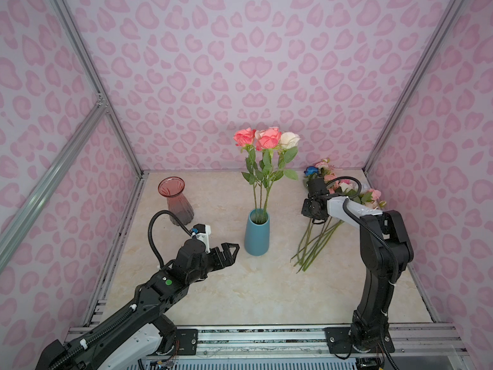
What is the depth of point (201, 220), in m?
1.038
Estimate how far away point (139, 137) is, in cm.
111.4
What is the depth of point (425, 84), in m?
0.873
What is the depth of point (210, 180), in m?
1.203
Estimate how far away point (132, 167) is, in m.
1.208
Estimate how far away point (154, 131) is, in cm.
108.8
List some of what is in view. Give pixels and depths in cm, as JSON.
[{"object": "teal ceramic vase", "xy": [258, 226], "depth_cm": 78.3}, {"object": "coral pink artificial rose", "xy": [245, 137], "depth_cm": 71.7}, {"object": "aluminium frame left diagonal bar", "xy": [94, 114], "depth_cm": 88.2}, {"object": "aluminium base rail", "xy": [286, 343], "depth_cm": 75.9}, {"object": "red ribbed glass vase", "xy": [171, 188], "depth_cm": 92.5}]
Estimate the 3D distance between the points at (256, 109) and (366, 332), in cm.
85.8
